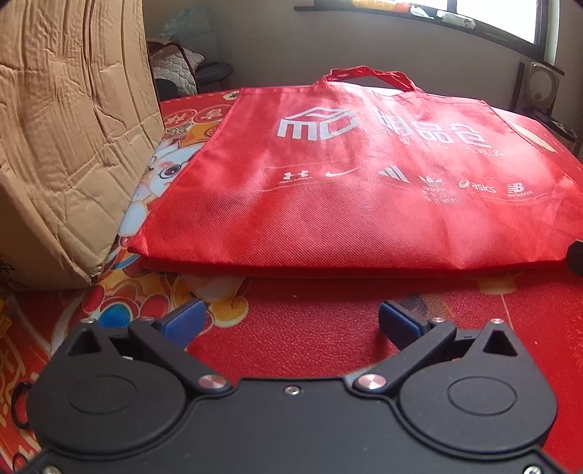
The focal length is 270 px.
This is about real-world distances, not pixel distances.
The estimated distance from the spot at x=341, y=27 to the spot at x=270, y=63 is 38 cm.
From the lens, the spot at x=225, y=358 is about 15 cm away.
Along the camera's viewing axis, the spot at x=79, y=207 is 18 cm out.
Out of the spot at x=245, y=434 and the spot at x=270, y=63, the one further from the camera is the spot at x=270, y=63.
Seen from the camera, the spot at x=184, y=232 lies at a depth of 20 cm.
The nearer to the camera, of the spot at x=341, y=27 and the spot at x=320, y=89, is the spot at x=320, y=89.
